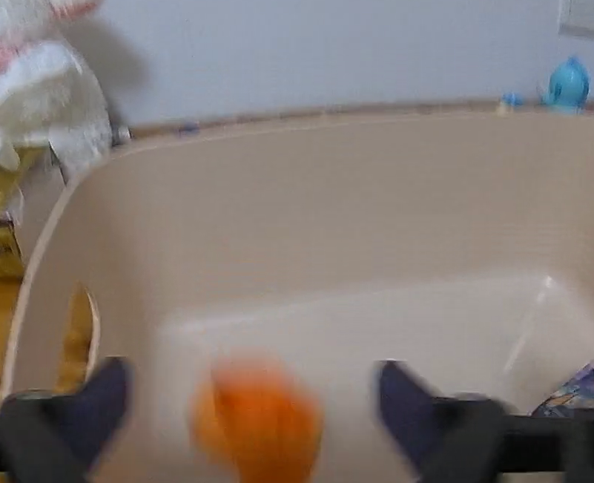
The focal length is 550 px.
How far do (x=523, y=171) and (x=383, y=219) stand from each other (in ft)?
0.292

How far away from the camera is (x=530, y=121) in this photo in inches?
11.28

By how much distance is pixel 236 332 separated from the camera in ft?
1.038

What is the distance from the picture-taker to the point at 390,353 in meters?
0.303

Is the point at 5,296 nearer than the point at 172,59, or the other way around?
the point at 5,296

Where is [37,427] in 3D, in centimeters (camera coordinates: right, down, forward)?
(-4.3, 3.2, 8.3)

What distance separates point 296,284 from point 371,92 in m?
0.326

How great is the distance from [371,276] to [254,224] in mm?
81

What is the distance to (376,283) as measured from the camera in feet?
1.094

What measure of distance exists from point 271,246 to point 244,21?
0.993 ft

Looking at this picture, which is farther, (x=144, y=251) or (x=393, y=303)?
(x=393, y=303)

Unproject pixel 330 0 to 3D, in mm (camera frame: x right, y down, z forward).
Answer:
(36, -239, 514)

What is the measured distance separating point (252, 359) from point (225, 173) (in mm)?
103

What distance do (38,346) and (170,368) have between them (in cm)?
13.1

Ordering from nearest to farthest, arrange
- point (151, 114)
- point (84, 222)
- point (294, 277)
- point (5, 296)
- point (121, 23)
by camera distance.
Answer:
point (84, 222) → point (294, 277) → point (5, 296) → point (121, 23) → point (151, 114)

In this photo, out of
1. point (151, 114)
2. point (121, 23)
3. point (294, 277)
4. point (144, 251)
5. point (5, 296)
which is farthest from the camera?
point (151, 114)

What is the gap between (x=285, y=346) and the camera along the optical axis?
30.8 centimetres

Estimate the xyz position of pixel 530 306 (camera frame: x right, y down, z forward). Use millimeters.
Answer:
(148, 40, 327)

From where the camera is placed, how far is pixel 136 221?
0.274 m

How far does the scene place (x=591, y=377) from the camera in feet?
0.808

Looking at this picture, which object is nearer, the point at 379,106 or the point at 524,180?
the point at 524,180

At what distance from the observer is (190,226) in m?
0.290

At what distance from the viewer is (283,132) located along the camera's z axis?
27.1cm
